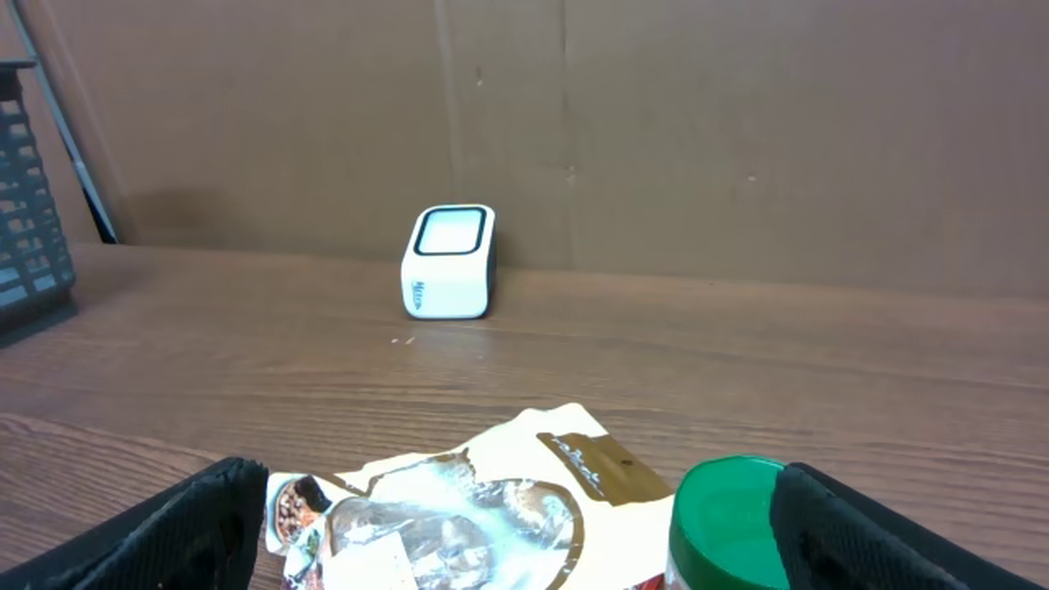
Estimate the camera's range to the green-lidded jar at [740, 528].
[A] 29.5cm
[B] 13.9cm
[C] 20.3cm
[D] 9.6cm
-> C
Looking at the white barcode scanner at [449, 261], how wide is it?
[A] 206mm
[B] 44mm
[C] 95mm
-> C
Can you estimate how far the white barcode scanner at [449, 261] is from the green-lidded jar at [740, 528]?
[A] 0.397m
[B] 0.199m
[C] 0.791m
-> A
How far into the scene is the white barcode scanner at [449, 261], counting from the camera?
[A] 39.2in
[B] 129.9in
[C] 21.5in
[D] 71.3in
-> C
